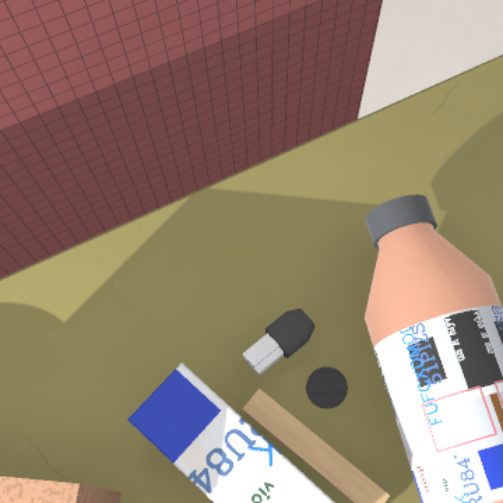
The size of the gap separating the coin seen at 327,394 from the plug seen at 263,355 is 12 millimetres.
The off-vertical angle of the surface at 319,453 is 90°.
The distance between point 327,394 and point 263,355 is 35 millimetres.
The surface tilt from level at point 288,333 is 2°.
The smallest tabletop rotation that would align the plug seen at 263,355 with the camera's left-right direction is 39°.
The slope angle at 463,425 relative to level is 22°.
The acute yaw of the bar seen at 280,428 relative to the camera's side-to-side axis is 40°.
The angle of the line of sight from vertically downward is 20°.
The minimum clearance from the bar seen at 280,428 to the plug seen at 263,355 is 6 millimetres.
